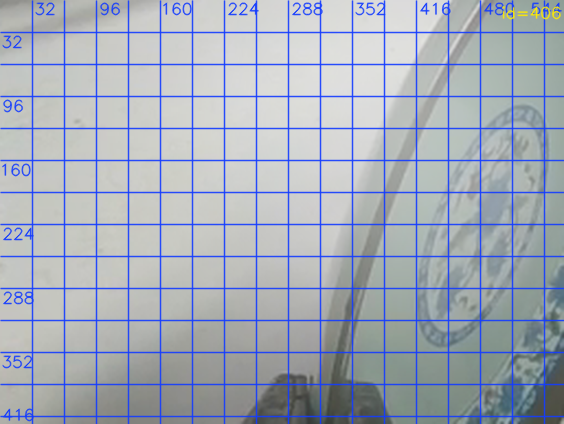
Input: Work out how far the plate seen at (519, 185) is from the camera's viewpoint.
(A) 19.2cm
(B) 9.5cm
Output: A
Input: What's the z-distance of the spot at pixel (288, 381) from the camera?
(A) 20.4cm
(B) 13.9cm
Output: B
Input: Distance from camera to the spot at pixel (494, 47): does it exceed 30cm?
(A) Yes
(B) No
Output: B
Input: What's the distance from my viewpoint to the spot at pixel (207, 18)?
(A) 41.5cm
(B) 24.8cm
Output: A
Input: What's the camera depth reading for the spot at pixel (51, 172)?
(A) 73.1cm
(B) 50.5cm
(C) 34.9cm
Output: C
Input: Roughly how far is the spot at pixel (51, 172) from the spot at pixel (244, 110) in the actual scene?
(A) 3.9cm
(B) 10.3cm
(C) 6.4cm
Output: B
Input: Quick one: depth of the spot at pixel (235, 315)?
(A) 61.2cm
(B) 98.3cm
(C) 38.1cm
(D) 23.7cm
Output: C
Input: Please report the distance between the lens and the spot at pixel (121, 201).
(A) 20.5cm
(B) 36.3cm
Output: B
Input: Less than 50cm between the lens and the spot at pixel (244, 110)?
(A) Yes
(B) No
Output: A
